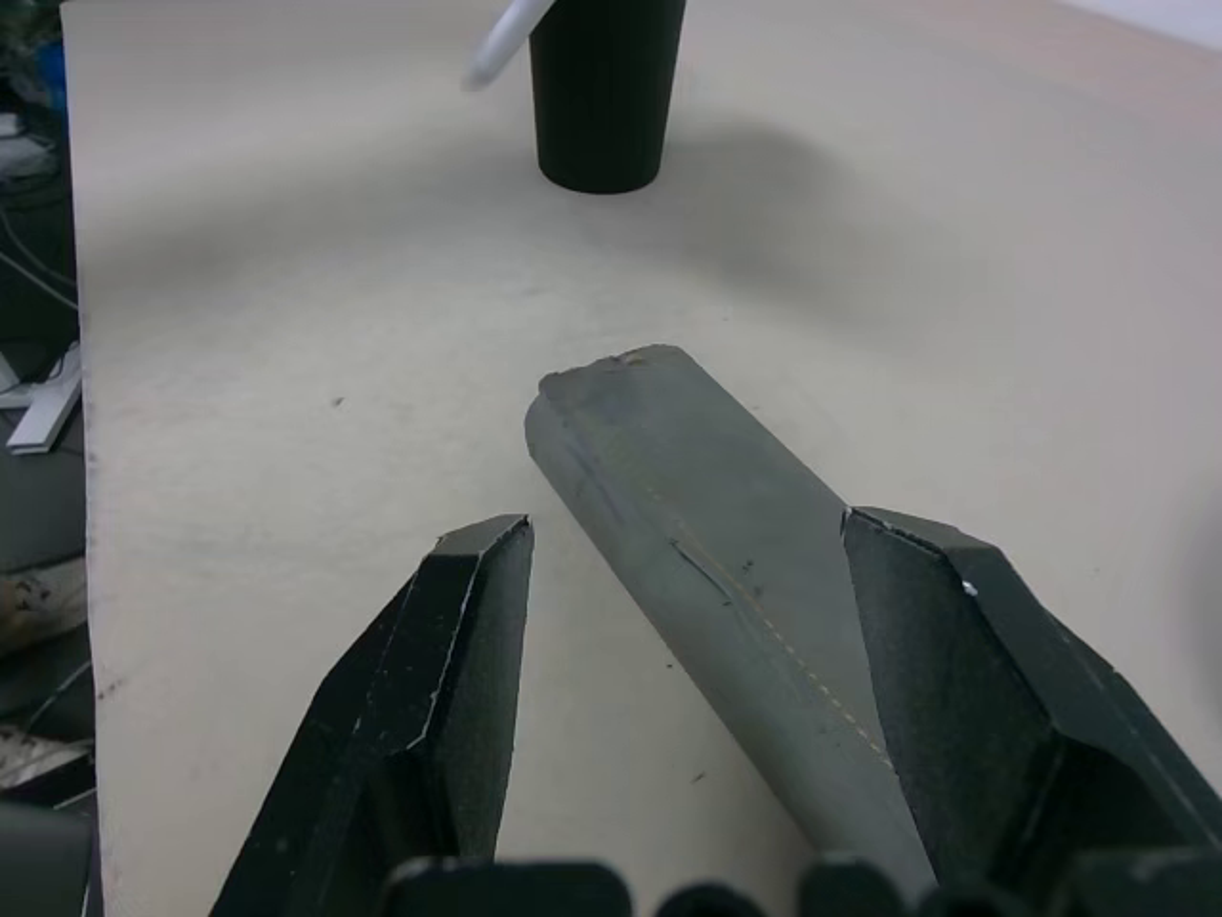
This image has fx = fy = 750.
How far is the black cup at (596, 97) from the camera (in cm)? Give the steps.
Physical size ≈ 5.8 cm
Edge pixels: (533, 97), (671, 97)
Size in pixels = 671 − 533 = 138 px
Depth = focal length × physical size / size in pixels = 750 × 5.8 / 138 = 31.5 cm
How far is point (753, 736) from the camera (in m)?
0.149
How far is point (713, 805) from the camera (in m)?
0.153
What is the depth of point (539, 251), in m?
0.298
